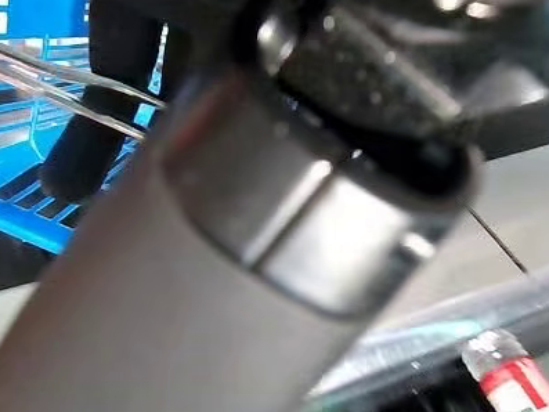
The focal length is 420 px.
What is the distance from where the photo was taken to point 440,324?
40.9cm

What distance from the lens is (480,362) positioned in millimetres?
430

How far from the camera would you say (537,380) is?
0.402 metres

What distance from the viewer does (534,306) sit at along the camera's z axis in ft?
1.434

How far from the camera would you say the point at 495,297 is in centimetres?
42.5

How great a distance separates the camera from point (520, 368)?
1.344 feet

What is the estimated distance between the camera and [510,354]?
1.377 ft

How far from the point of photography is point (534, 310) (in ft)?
1.437
